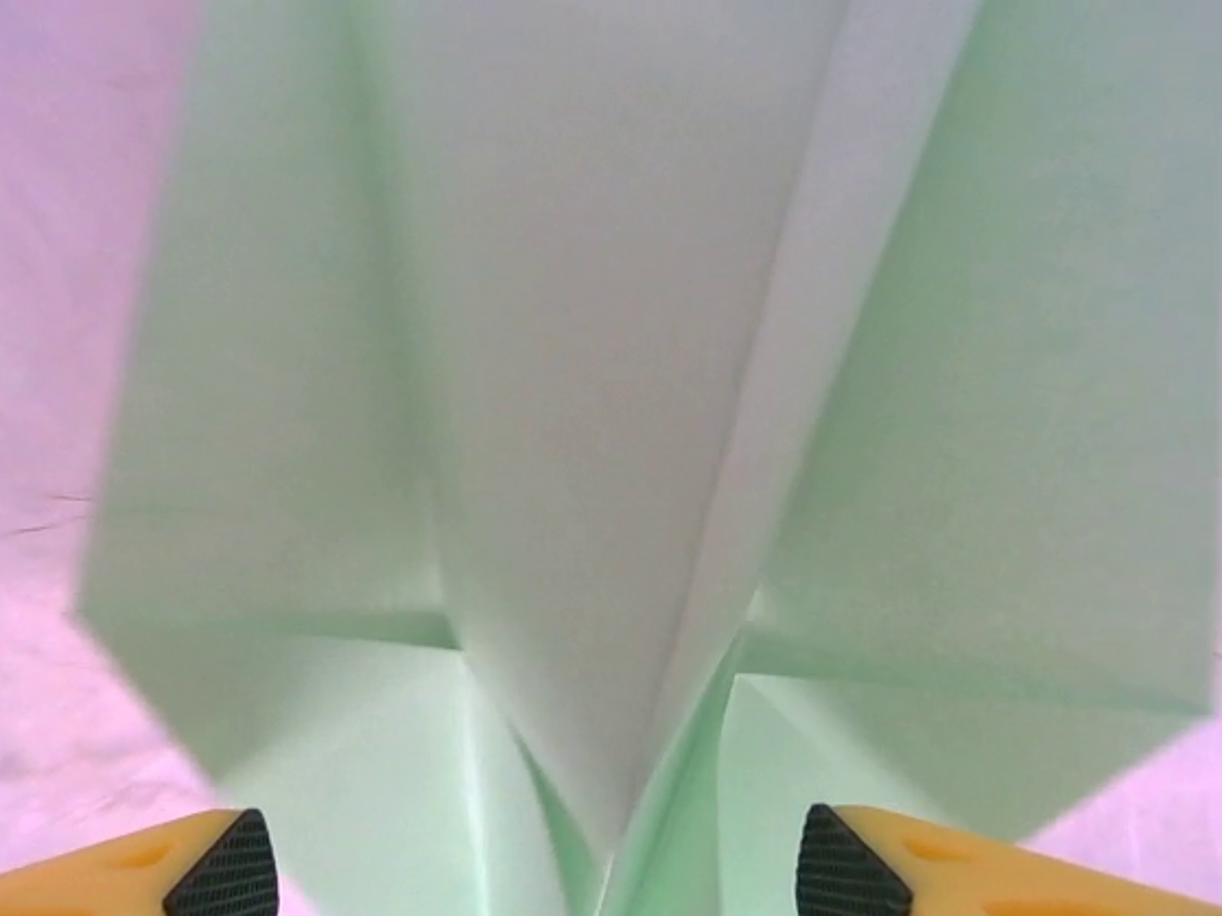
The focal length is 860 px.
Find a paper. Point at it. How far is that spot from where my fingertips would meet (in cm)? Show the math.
Where the fingertips would meet: pixel (534, 851), depth ≈ 9.3 cm
Paper: pixel (665, 436), depth ≈ 12.2 cm
Forward = object depth - fingertip depth = 12.2 - 9.3 = 2.9 cm
Right of the fingertips ≈ 1.9 cm
Down from the fingertips ≈ -4.8 cm
Total distance = √(forward² + right² + down²) = √(2.9² + 1.9² + (-4.8)²) = 5.9 cm
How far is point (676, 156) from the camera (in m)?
0.112
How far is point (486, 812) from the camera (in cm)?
14.0
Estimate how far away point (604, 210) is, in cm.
11.4
